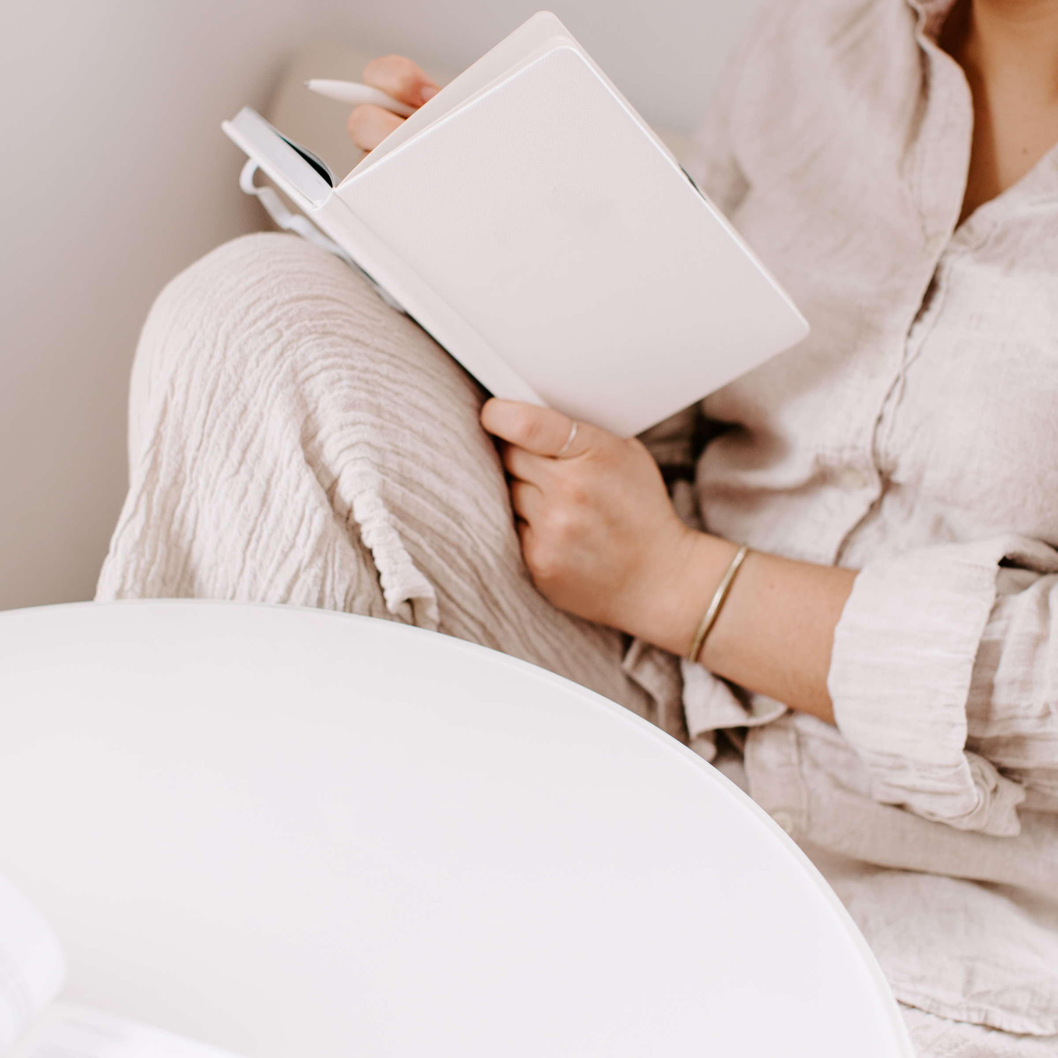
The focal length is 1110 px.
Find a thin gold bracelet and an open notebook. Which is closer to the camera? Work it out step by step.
Thin gold bracelet: at (715, 604), depth: about 65.5 cm
Open notebook: at (545, 236), depth: about 54.1 cm
Comparison: 54.1 < 65.5
Closer to the camera: open notebook
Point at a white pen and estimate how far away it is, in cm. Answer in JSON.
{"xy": [359, 95], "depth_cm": 63.0}
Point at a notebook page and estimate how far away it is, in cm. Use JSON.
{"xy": [475, 80], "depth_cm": 52.7}
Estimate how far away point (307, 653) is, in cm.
46.3
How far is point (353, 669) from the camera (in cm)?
45.7
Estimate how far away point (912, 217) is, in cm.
66.7
